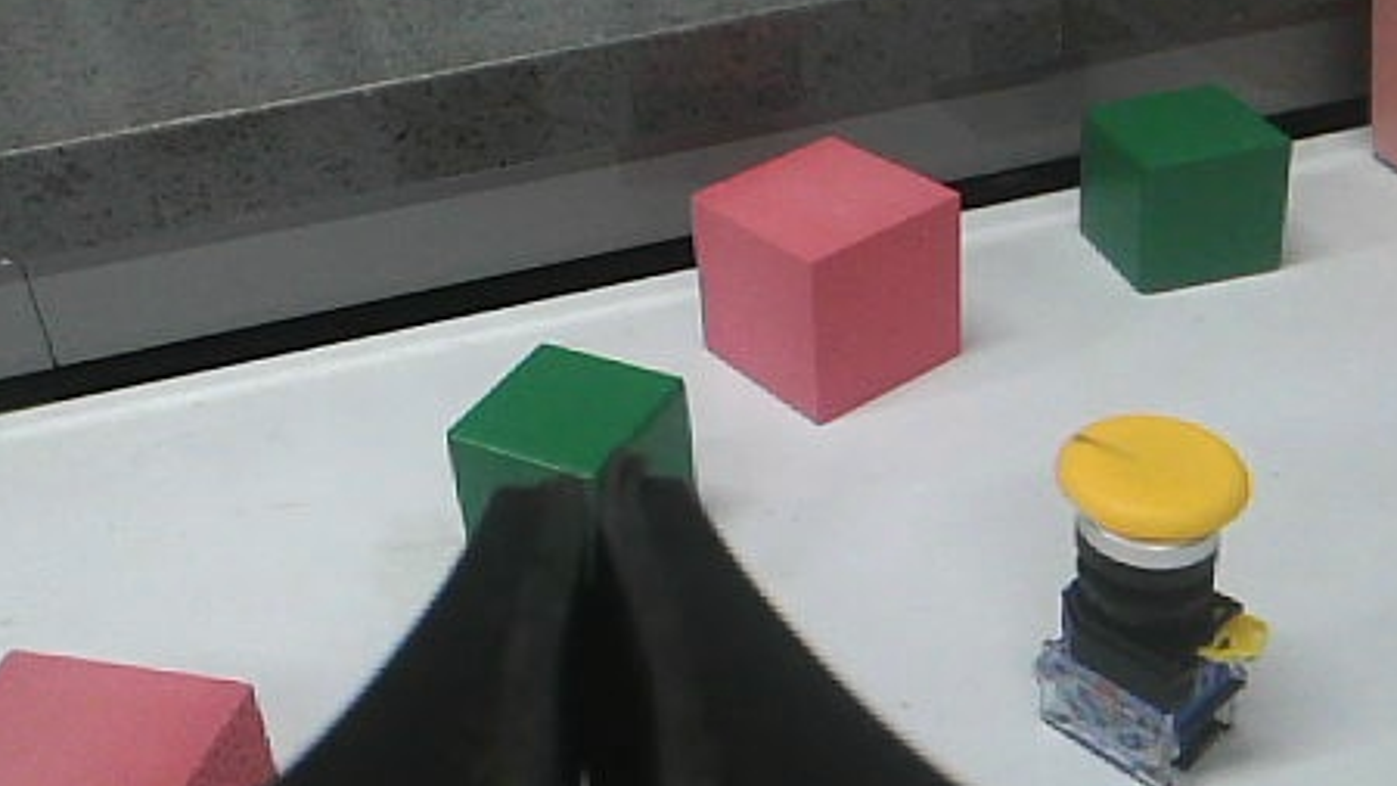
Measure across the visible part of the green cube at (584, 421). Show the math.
Actual span: about 6.5 cm
Opposite edges: (448, 454), (684, 397)
Span in pixels = sqrt((684 - 448)^2 + (454 - 397)^2) = 243 px
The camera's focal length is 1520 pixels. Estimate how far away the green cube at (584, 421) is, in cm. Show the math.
Distance = focal length * actual span / span in pixels = 1520 * 6.5 / 243 = 40.7 cm
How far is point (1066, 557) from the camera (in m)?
0.41
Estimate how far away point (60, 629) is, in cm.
43.5
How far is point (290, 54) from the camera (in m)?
0.54
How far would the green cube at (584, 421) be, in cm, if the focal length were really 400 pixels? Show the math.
Distance = focal length * actual span / span in pixels = 400 * 6.5 / 243 = 10.7 cm
